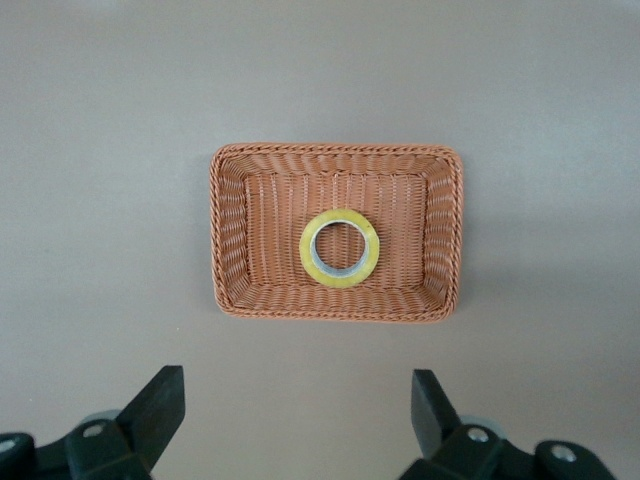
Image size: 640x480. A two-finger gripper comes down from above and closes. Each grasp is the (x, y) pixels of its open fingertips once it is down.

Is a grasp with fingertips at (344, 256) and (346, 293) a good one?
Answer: Yes

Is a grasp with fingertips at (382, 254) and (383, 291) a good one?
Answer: No

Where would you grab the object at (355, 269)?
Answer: [[295, 244], [322, 245]]

